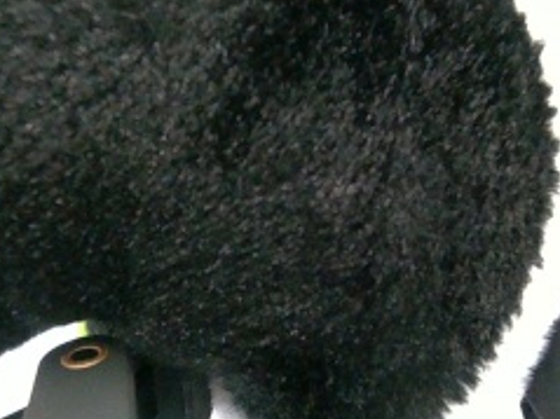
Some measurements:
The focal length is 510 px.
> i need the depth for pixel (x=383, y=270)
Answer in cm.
6.1
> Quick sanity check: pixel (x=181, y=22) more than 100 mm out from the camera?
Nope.
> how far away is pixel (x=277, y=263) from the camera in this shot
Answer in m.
0.062
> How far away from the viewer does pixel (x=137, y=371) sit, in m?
0.072
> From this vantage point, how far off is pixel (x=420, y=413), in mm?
70
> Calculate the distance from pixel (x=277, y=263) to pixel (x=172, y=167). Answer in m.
0.017
